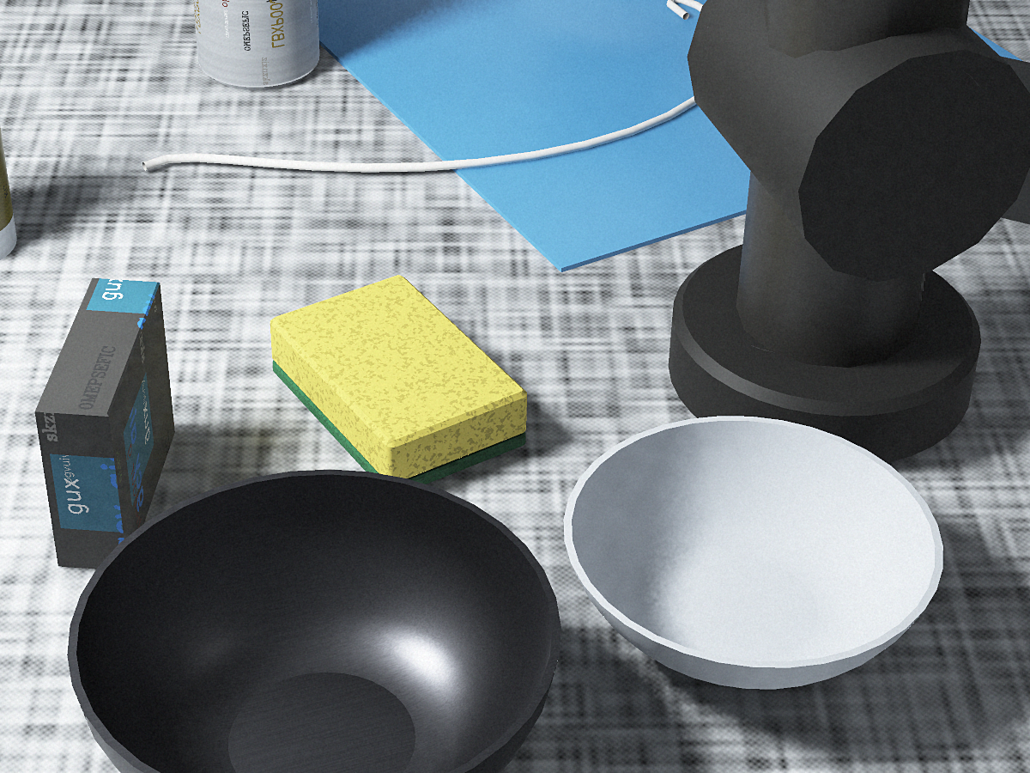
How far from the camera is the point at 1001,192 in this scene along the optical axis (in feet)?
2.649

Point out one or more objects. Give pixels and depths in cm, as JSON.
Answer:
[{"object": "sponge", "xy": [398, 382], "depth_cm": 85.6}]

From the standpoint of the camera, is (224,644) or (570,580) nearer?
(224,644)

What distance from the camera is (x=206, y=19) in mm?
1088

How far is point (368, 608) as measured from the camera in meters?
0.768

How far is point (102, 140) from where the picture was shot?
106.2 centimetres

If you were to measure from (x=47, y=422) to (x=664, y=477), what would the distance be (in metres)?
0.240

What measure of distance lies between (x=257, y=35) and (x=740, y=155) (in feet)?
1.145

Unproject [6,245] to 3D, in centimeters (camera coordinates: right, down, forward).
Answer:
(-24.0, -6.7, 97.3)

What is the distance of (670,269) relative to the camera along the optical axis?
97.9 cm

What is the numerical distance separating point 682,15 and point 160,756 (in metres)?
0.616

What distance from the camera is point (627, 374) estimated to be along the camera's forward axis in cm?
91.2

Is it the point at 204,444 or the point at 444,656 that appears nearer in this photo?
the point at 444,656

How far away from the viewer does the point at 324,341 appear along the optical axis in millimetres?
878

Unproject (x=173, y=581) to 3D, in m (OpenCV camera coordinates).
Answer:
(-0.124, 0.071, 0.748)

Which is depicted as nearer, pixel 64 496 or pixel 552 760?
pixel 552 760

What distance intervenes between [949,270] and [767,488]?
21.5cm

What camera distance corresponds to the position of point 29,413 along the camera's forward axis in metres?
0.880
